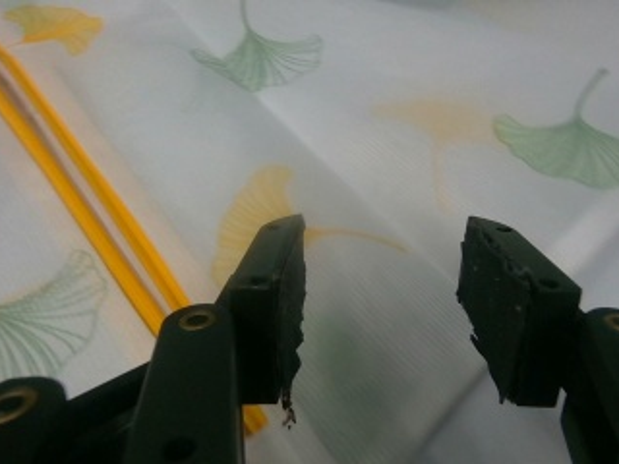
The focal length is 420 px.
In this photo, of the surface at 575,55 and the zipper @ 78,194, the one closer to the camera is the zipper @ 78,194.
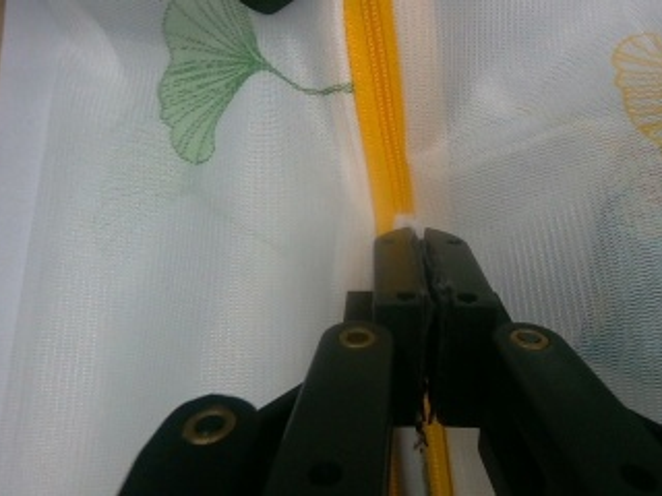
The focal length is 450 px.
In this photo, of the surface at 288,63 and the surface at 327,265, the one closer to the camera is the surface at 327,265.
